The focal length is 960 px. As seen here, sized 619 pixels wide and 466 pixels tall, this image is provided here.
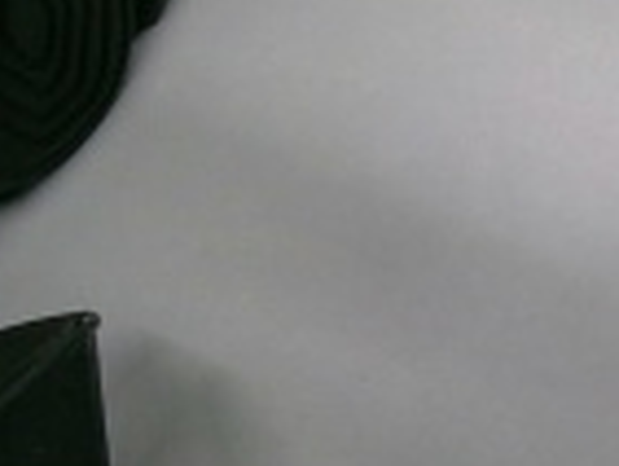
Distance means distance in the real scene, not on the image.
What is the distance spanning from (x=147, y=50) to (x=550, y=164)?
59 mm

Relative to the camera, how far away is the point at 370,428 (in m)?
0.110

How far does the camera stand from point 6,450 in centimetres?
7.6

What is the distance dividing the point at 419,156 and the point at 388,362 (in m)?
0.028

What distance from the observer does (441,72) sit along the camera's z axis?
12.9 cm

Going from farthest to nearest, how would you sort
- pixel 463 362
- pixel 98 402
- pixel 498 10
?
pixel 498 10, pixel 463 362, pixel 98 402

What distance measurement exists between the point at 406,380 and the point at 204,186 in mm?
38

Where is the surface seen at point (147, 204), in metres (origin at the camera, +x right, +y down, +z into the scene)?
(-0.020, -0.004, 0.129)

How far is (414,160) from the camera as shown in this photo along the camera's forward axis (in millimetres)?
124

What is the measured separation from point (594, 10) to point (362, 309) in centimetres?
5.3

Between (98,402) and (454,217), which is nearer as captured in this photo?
(98,402)

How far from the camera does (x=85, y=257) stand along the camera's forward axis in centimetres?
12.7

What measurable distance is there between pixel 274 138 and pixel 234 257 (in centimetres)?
1.7

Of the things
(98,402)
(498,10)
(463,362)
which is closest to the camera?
(98,402)

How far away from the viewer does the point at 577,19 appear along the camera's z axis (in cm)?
12.8

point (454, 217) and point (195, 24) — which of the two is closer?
point (454, 217)

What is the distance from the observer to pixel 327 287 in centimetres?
11.9

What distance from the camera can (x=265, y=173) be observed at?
127mm

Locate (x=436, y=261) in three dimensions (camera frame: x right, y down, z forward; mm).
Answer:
(16, 4, 117)

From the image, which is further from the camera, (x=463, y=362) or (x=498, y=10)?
(x=498, y=10)

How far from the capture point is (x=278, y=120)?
0.130 metres

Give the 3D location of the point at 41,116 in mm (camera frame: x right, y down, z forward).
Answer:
(-32, -14, 127)
